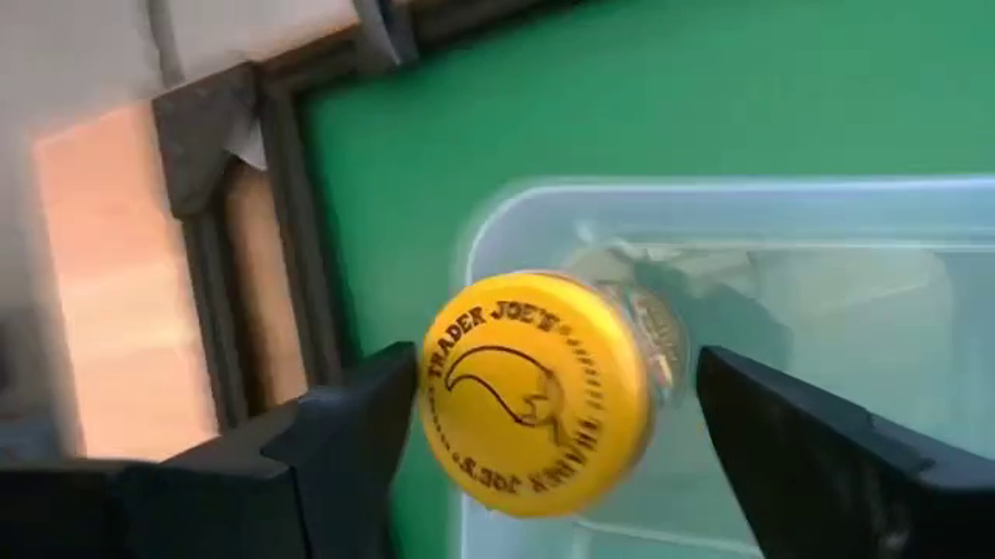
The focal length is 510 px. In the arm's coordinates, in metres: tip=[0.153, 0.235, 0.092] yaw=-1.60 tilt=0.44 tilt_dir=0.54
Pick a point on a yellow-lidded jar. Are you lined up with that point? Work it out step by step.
Yellow-lidded jar: at (535, 393)
Spot straight below the gripper: (548, 372)
Gap right in the image ≈ 0.000 m
Gap up in the image ≈ -0.002 m
Image right, in the arm's axes = (cos(yaw), sin(yaw)) = (cos(-1.60), sin(-1.60)) = (-0.029, -1.000)
Image up, in the arm's axes = (-sin(yaw), cos(yaw)) = (1.000, -0.029)
Move = gap right × image right + gap up × image up = 0.000 × (-0.029, -1.000) + (-0.002) × (1.000, -0.029) = (-0.002, 0.000) m
New position = tip + move = (0.153, 0.235) + (-0.002, 0.000) = (0.151, 0.235) m
Distance to move = √((-0.002)² + 0.000²) = 0.002 m
Lined up (within 0.02 m)? 0.002 < 0.02, so yes
